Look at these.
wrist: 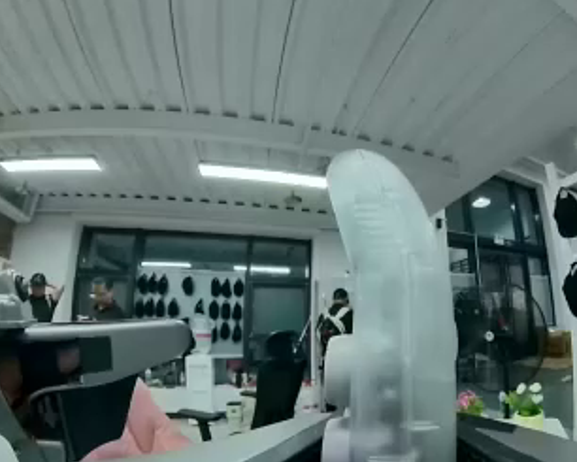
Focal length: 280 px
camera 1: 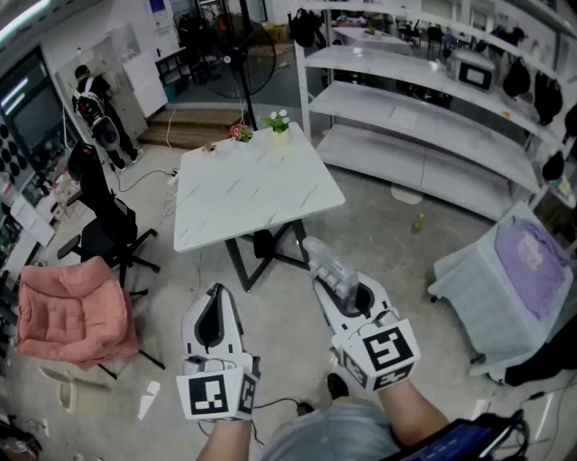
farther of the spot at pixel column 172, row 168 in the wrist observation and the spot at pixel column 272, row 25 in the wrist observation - The spot at pixel column 172, row 168 in the wrist observation.
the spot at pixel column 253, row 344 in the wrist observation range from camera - 4.01 metres.
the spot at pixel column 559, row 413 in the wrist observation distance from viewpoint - 1.41 metres.
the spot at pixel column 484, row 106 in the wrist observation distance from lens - 1.90 metres.
